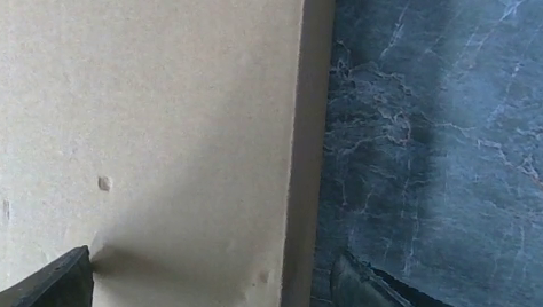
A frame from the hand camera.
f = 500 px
State how much farther from the camera the surface at (366, 81) is than the surface at (278, 283). (in cm) A rough figure will do.
4
What's the z-distance of the surface at (61, 62) from the camera? (in cm) A rough figure will do.
16
Is the camera more than 40cm away from the surface at (447, 283)?
no
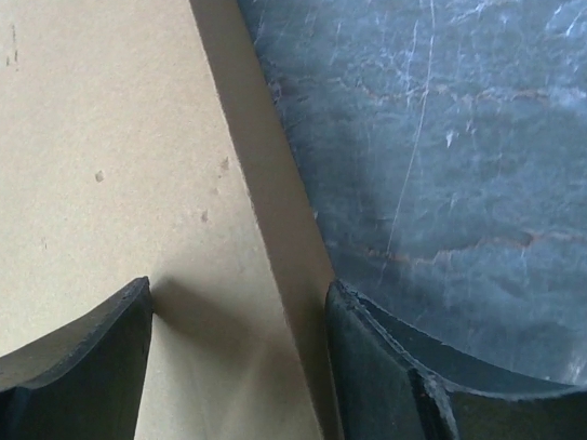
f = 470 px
What's the z-distance of the surface at (542, 67) from the camera? (in cm) A rough figure will do.
17
Is the camera more than 10cm away from the surface at (388, 230)?
yes
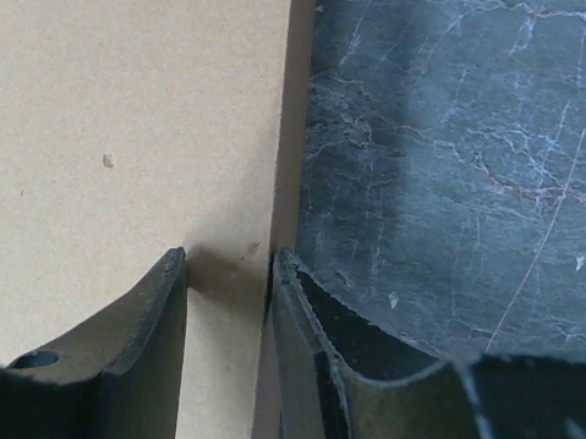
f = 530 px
What's the z-distance of the surface at (195, 418) from the camera? (in cm) A rough figure will do.
15
Is the camera more than 8cm away from the surface at (300, 21)?
yes
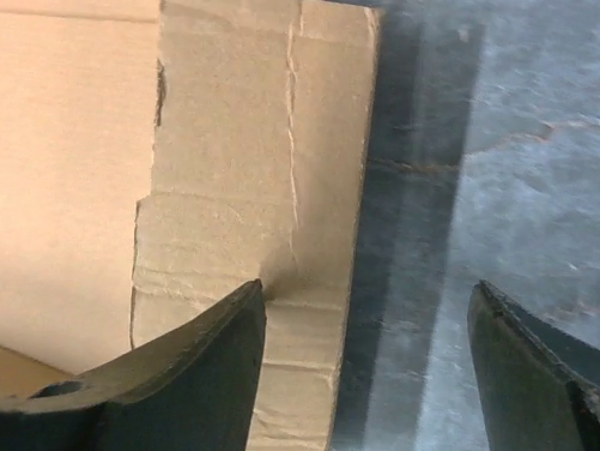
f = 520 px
What's the z-distance of the surface at (440, 125) from the camera? (in cm) A rough figure will do.
18
Is the camera more than 37cm away from the surface at (219, 150)?
no
